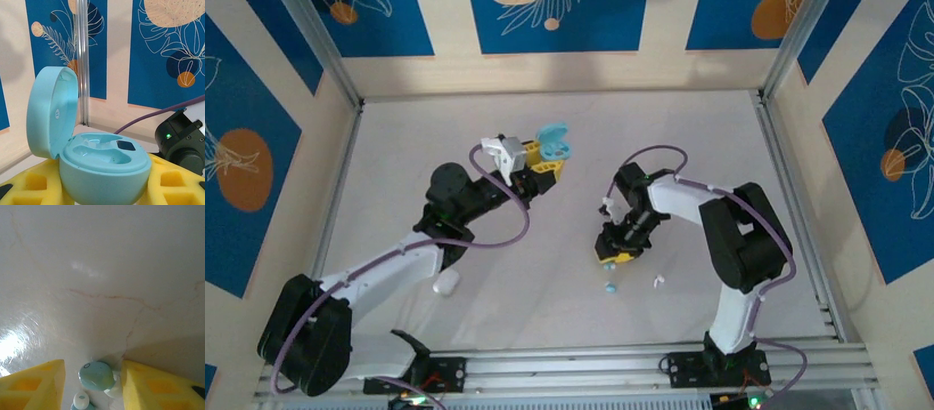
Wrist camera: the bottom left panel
Kindly provide the distance between the light blue earbud at (95, 376) and point (177, 311).
5.5 cm
Of the two, the light blue earbud at (95, 376) and point (127, 291), which one is farther back?
the light blue earbud at (95, 376)
From this vantage point, how far off is point (24, 325)?
12.3 cm
Which lies at a shorter distance from the camera: point (177, 311) or point (124, 399)?
point (177, 311)
depth of point (74, 244)
6.9 cm
